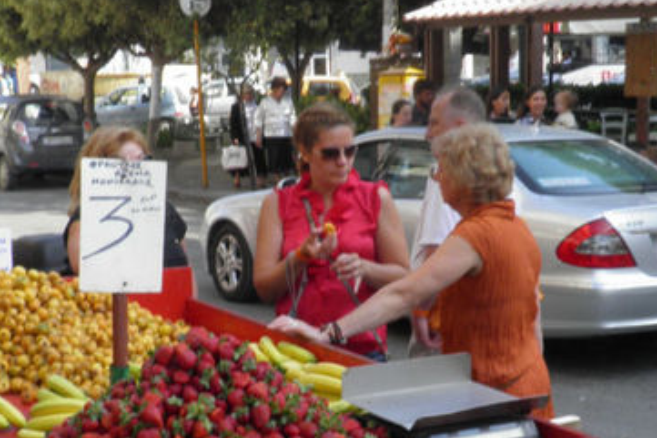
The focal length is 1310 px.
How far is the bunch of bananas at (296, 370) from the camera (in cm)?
433.4
